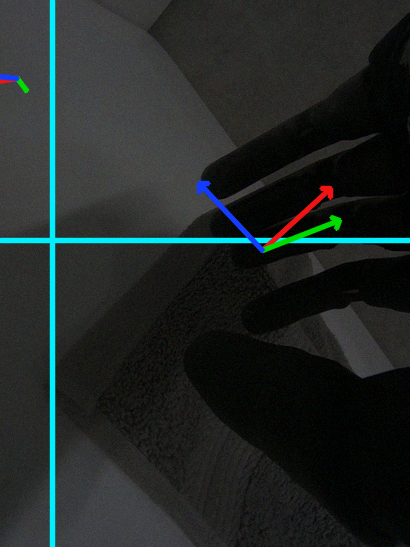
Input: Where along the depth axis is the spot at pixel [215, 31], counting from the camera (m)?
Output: 0.530 m
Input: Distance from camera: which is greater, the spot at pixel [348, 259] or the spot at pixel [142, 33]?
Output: The spot at pixel [348, 259]
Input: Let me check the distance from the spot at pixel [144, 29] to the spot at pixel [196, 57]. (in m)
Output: 0.090 m
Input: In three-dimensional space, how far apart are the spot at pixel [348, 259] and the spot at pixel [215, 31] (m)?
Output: 0.441 m
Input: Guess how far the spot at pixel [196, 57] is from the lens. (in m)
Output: 0.552 m
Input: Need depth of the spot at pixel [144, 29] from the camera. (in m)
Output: 0.530 m
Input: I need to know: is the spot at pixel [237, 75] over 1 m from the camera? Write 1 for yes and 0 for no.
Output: 0
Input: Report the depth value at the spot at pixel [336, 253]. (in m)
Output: 0.606 m
